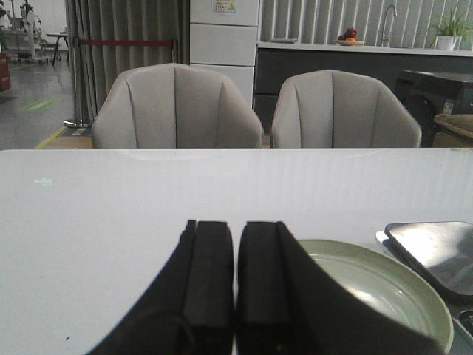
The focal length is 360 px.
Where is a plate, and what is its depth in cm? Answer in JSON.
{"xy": [385, 284], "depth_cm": 40.5}
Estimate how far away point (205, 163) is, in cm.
77.8
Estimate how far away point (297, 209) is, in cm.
59.2
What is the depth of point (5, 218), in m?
0.52
